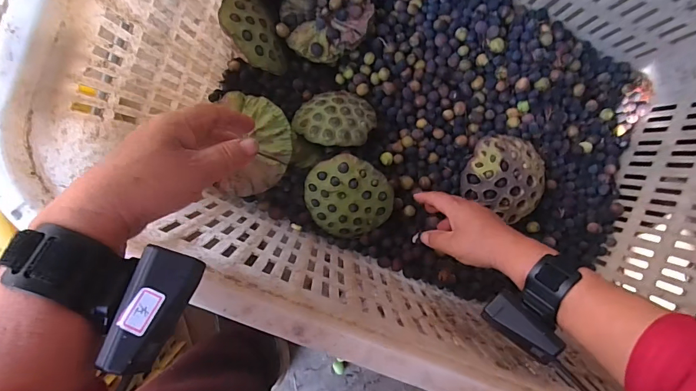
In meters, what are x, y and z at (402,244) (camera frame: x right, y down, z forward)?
(0.078, 0.070, 0.579)

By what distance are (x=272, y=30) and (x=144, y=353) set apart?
1.569 feet

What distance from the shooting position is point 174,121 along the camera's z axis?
271 mm

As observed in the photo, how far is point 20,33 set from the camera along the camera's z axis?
11.56 inches

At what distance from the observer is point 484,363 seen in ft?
1.21

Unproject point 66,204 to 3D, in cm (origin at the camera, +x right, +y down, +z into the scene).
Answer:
(-15.5, 0.5, 22.3)

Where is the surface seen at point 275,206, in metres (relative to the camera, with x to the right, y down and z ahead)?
(-0.103, 0.015, 0.572)

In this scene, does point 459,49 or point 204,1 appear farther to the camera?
point 459,49

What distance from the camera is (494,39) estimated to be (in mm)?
573

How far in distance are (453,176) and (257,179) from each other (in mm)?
280

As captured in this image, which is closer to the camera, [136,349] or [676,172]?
[136,349]

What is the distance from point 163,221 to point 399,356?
252mm

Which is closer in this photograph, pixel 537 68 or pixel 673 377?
pixel 673 377

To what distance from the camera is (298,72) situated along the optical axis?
62.6cm

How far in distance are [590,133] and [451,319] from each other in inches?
14.59

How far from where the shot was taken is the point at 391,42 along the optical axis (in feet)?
1.99

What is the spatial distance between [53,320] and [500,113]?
574 millimetres

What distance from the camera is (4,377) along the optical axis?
7.44 inches

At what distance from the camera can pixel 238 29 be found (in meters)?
0.53

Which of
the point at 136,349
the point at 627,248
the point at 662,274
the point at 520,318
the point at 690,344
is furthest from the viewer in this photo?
the point at 627,248

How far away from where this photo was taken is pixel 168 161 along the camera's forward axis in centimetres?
25.4

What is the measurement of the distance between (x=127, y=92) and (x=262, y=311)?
284 mm

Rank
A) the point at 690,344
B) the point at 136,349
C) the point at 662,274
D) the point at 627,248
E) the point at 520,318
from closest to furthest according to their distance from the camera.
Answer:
the point at 136,349 < the point at 690,344 < the point at 520,318 < the point at 662,274 < the point at 627,248
